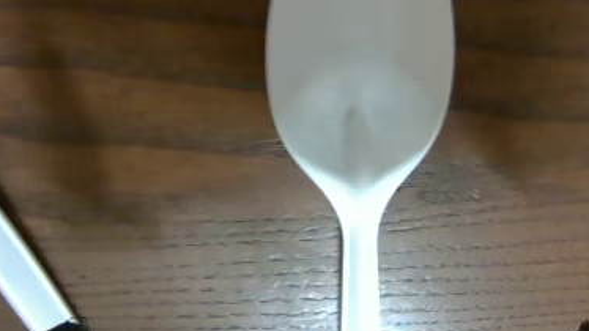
Comparing the surface at (155, 316) and the surface at (0, 19), the smaller distance from the camera belongs to the surface at (0, 19).
Comparing the surface at (578, 226) and the surface at (342, 48), the smaller distance from the camera belongs to the surface at (342, 48).
The depth of the surface at (260, 141) is five inches.
The scene depth at the surface at (311, 139) is four inches.
The Euclidean distance from the surface at (583, 16) to the surface at (0, 19) measures five inches.
The surface at (583, 16) is at a depth of four inches.
The real-world distance between the surface at (342, 48) and the surface at (578, 226) is approximately three inches.
The surface at (260, 141) lies at a distance from the surface at (155, 316) of about two inches.
